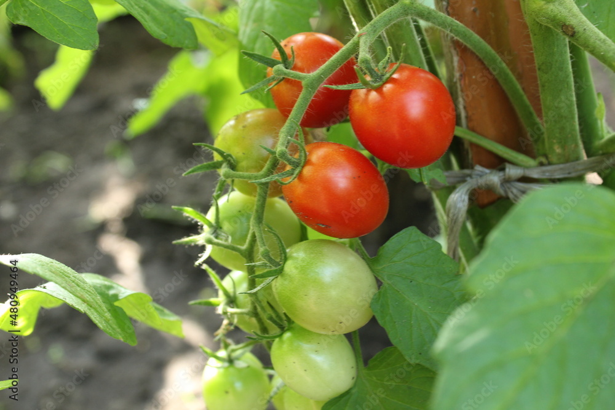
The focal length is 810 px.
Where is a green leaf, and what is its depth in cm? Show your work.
Position in the image: (415, 292)
Edge pixels: (412, 227), (417, 362)
Size in pixels = sqrt((417 - 412)^2 + (362 - 227)^2) = 135 px
Physical size: about 4.8 cm
Distance from the camera = focal length * physical size / size in pixels = 810 * 4.8 / 135 = 28.8 cm
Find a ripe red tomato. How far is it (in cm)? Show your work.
Position in the image: (405, 118)
Edge pixels: (350, 117), (454, 119)
Size in pixels = sqrt((454 - 350)^2 + (119 - 117)^2) = 104 px
Physical size: about 3.5 cm
Distance from the camera = focal length * physical size / size in pixels = 810 * 3.5 / 104 = 27.3 cm
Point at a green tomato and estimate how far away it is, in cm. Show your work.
Position in the image: (325, 287)
Edge pixels: (286, 260), (371, 316)
Size in pixels = sqrt((371 - 286)^2 + (316 - 260)^2) = 102 px
Physical size: about 3.6 cm
Distance from the camera = focal length * physical size / size in pixels = 810 * 3.6 / 102 = 28.6 cm
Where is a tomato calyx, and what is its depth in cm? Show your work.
Position in the image: (373, 74)
Edge pixels: (323, 86), (403, 58)
Size in pixels = sqrt((403 - 323)^2 + (86 - 58)^2) = 85 px
Physical size: about 2.8 cm
Distance from the camera = focal length * physical size / size in pixels = 810 * 2.8 / 85 = 26.7 cm
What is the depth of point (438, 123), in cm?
26.9
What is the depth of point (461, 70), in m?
0.326
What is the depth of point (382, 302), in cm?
28.5
